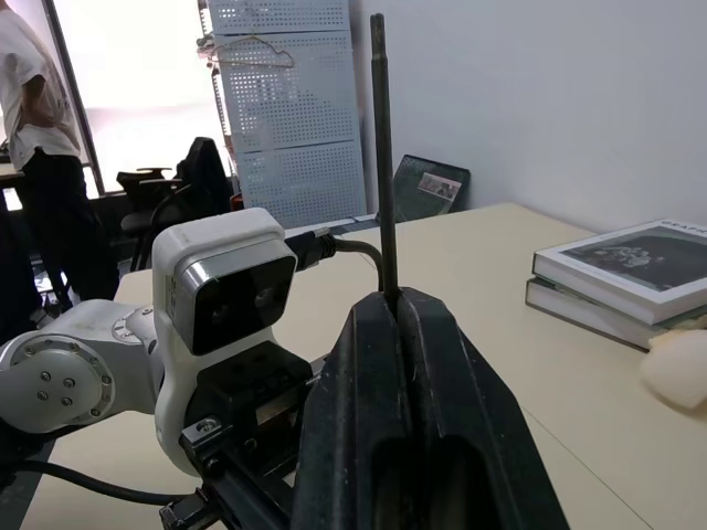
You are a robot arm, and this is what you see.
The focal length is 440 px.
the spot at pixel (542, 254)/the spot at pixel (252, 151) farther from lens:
the spot at pixel (252, 151)
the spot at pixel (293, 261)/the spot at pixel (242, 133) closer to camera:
the spot at pixel (293, 261)
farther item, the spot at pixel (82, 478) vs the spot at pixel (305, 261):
the spot at pixel (82, 478)
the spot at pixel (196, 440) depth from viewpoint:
0.152 m
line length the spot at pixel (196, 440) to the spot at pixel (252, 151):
1.336 m
